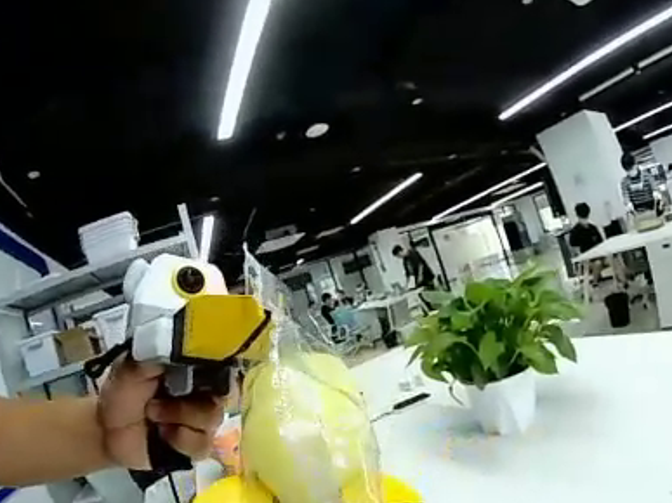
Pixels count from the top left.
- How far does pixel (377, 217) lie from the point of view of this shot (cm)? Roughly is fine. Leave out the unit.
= 631
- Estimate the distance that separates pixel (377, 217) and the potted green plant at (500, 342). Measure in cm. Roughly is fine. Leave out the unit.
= 577
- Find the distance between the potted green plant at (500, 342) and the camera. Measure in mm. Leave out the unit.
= 608
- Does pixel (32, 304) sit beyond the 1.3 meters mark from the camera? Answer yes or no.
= yes
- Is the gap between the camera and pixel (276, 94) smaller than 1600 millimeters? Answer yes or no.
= no
